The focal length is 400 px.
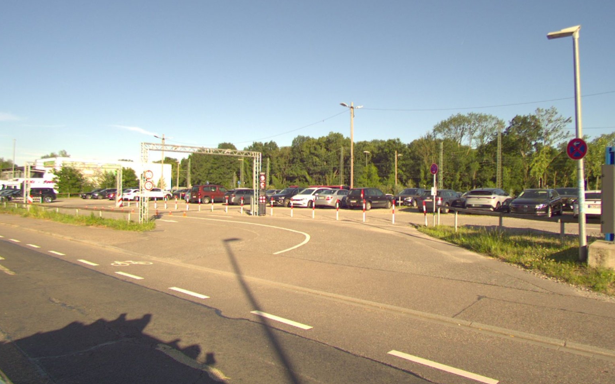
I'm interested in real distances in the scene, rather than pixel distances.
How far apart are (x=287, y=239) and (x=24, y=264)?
283 inches

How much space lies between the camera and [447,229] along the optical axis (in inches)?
571

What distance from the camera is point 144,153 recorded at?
17514mm

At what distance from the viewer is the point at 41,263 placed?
8.86 m

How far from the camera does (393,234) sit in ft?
46.5

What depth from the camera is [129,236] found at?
47.1 feet

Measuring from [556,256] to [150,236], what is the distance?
12343mm

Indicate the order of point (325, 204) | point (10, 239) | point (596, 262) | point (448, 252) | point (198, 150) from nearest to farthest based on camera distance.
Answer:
point (596, 262), point (448, 252), point (10, 239), point (198, 150), point (325, 204)

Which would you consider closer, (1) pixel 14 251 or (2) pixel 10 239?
(1) pixel 14 251

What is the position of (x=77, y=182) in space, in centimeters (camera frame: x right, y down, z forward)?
(-3699, -157, 6430)

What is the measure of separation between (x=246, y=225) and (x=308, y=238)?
214 inches

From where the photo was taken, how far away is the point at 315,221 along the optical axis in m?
19.5

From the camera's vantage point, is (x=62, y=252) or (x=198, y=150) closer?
(x=62, y=252)

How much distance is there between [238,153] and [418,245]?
12476mm

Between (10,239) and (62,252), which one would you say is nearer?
(62,252)

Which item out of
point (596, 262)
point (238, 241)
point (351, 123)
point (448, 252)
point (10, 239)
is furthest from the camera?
point (351, 123)

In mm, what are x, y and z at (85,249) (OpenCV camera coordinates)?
(-6699, 1674, 12121)

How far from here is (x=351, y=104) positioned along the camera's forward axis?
32.6 m

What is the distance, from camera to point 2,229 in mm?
18282

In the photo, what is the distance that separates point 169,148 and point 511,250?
571 inches

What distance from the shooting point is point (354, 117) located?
32775mm

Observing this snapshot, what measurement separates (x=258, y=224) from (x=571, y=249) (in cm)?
1230

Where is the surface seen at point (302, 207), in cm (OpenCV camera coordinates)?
(-38, 110, 2995)
